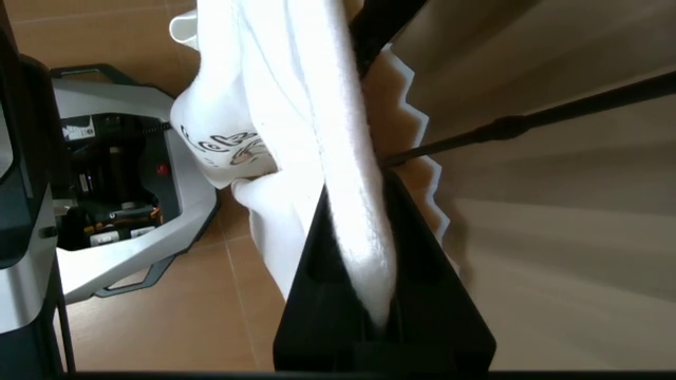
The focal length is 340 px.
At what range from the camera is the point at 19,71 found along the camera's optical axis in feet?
1.023

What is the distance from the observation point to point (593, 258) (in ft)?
2.343

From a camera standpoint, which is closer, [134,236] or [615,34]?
[615,34]

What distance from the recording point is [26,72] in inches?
13.57

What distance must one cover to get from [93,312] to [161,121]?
67.0 centimetres

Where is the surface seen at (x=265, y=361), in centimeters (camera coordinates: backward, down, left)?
(-117.2, 59.0, 24.0)

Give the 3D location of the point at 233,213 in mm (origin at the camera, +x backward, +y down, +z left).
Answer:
(-1142, 75, 339)

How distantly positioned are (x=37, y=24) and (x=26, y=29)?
0.030 m

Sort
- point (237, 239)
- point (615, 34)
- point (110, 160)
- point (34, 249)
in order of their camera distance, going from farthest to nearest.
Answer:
point (237, 239)
point (110, 160)
point (615, 34)
point (34, 249)

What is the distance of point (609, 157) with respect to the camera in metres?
0.624

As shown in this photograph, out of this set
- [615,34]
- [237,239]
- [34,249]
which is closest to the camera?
[34,249]

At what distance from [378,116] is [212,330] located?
37.35 inches

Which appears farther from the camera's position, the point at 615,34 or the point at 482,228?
the point at 482,228

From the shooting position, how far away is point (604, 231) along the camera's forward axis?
67.4cm

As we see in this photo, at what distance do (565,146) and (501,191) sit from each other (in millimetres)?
256

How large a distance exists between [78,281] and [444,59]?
47.73 inches

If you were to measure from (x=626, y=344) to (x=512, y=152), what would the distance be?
472 millimetres

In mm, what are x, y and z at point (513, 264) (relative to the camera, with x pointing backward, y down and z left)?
(-968, 210, -512)

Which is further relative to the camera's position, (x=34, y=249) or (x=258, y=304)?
(x=258, y=304)

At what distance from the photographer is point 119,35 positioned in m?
1.015

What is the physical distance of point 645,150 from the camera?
0.562m

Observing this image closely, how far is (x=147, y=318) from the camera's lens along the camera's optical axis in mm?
1087

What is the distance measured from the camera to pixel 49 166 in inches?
13.73
